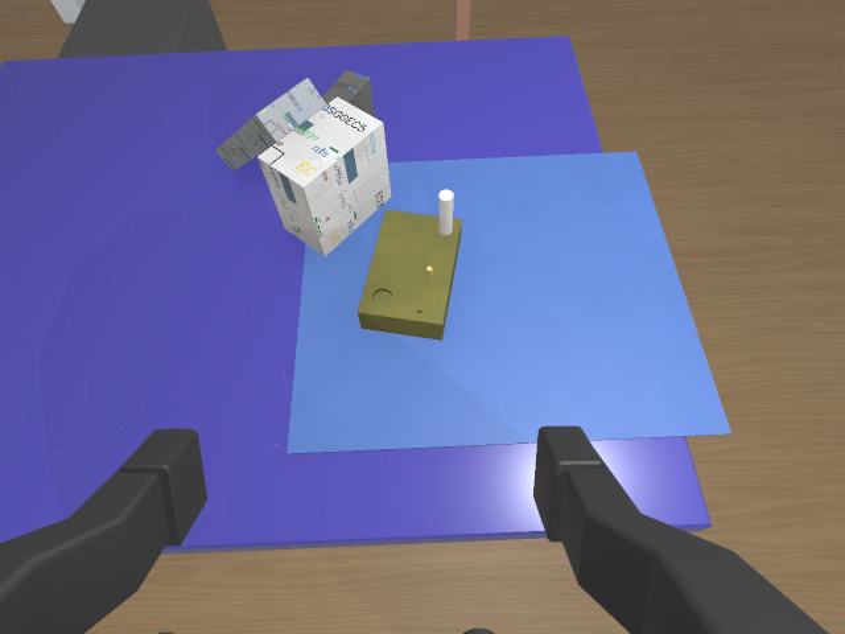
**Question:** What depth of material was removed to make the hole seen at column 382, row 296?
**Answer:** 0.004 metres

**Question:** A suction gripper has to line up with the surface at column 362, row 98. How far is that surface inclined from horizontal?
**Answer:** 89 degrees

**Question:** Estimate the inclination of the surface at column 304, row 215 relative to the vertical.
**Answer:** 0 degrees

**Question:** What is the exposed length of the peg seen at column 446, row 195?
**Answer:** 0.045 metres

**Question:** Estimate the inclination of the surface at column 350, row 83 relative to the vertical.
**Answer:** 90 degrees

